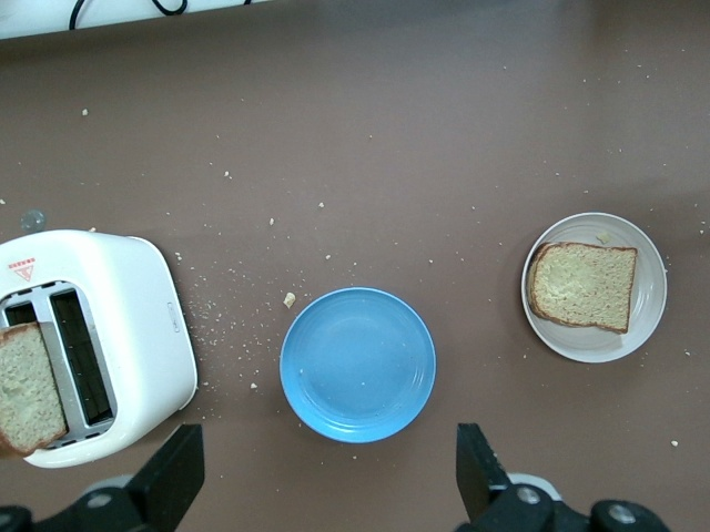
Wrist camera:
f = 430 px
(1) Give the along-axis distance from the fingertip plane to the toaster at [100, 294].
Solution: Roughly 23.6 cm.
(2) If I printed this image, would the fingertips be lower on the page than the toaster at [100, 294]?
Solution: Yes.
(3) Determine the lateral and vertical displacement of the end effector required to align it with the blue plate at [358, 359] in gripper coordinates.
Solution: 1.0 cm to the right and 8.9 cm down.
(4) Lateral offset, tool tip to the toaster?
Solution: 23.1 cm to the left.
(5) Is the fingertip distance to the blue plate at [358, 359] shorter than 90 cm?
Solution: Yes.
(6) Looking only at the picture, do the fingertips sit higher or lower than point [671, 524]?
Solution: Higher.
